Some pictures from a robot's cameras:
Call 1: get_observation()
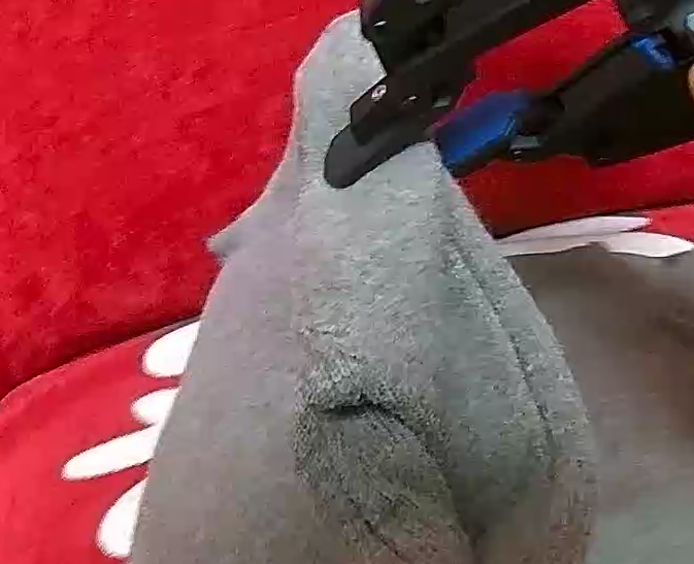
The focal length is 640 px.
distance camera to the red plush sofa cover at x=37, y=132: 323 millimeters
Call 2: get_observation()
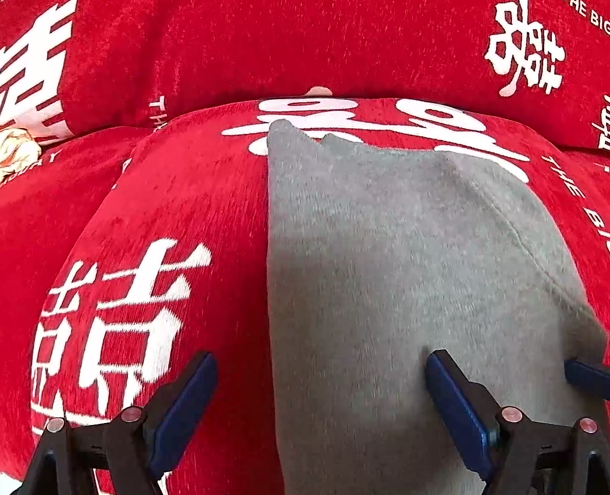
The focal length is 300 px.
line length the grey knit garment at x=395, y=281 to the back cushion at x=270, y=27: 361 millimeters
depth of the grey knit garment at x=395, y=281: 131 millimeters
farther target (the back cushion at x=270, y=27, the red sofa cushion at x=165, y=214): The back cushion
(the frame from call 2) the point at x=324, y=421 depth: 99 millimeters
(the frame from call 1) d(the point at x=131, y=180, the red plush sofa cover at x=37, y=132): 65 millimeters
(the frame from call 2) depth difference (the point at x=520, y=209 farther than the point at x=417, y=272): 33 millimeters
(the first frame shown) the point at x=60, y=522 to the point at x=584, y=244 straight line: 315 millimeters
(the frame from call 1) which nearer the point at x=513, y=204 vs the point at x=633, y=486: The point at x=633, y=486
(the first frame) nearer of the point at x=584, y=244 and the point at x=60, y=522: The point at x=60, y=522
